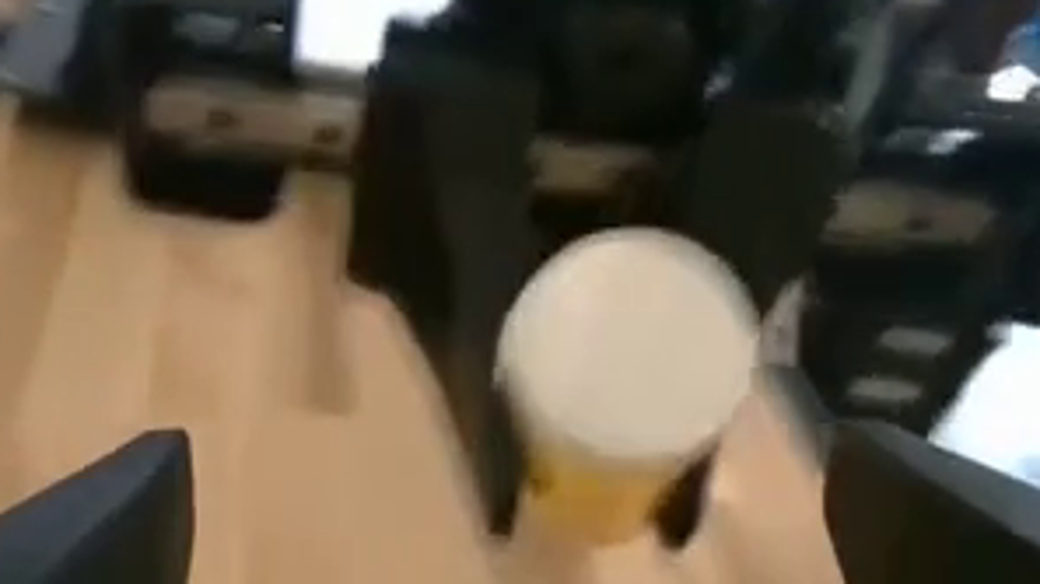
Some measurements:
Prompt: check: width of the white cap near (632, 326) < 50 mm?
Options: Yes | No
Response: Yes

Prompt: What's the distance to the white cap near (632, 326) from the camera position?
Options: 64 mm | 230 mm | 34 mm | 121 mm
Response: 121 mm

